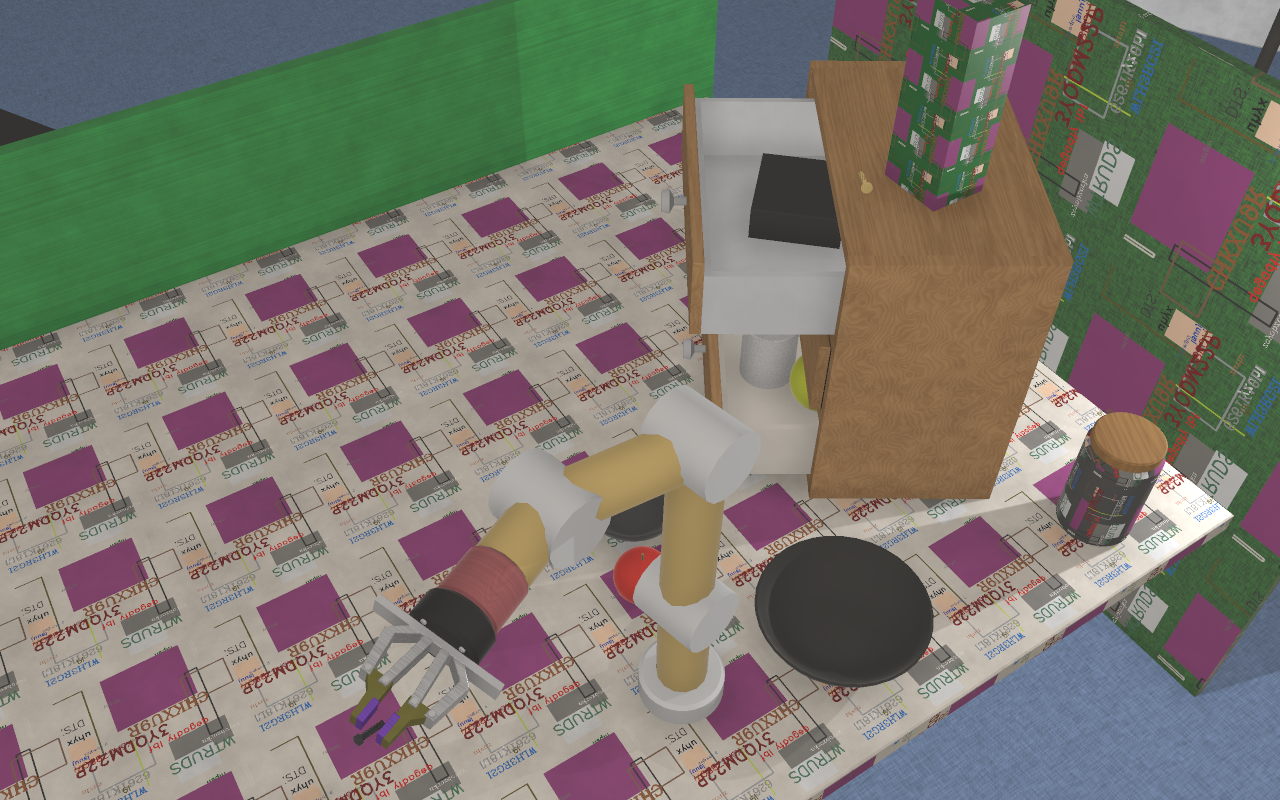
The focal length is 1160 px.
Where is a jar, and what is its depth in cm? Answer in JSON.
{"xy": [1111, 478], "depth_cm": 124.2}
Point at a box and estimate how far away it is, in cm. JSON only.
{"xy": [953, 96], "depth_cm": 108.3}
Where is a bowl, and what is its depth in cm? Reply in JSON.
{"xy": [844, 611], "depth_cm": 126.1}
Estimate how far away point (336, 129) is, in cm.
161.7
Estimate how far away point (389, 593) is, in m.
1.279
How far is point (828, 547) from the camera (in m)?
1.280
